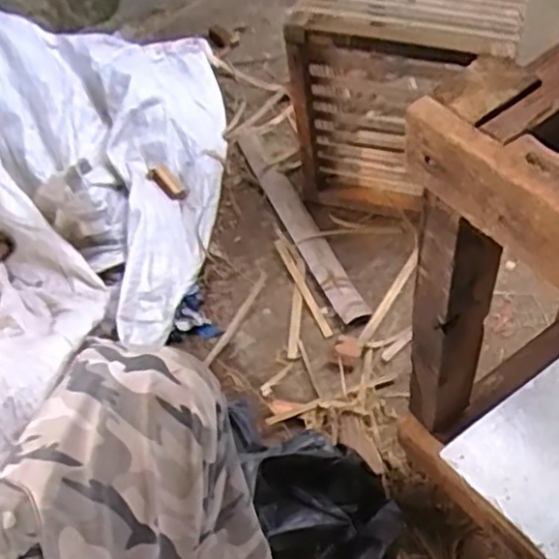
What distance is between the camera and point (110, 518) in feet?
1.465

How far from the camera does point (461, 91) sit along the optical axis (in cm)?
48.1

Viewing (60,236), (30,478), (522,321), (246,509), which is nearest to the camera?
(30,478)

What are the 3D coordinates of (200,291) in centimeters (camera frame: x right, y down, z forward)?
(-11.8, 2.4, 112.4)

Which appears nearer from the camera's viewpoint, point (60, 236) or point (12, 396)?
point (12, 396)

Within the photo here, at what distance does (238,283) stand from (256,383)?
0.193 metres

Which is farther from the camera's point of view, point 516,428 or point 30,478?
point 516,428

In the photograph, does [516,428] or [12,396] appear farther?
[12,396]

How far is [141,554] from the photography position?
46.0cm

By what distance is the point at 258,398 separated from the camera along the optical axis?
989 millimetres

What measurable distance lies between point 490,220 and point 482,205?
0.037 feet

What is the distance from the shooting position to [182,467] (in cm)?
47.5

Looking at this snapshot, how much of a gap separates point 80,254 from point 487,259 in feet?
2.384

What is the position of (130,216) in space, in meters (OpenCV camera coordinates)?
(-0.227, -0.090, 1.165)

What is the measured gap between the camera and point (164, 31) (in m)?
1.735

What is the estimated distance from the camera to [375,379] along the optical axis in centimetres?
97.7

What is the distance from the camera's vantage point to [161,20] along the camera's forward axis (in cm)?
172.0

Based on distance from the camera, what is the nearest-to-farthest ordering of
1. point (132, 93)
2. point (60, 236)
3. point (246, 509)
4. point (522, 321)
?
1. point (246, 509)
2. point (522, 321)
3. point (60, 236)
4. point (132, 93)

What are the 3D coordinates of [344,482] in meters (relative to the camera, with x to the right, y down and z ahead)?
(0.072, 0.224, 0.754)

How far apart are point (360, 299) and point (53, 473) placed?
683 mm

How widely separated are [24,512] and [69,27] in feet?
4.279

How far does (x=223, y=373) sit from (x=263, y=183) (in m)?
0.402

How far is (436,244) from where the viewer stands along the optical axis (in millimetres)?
569
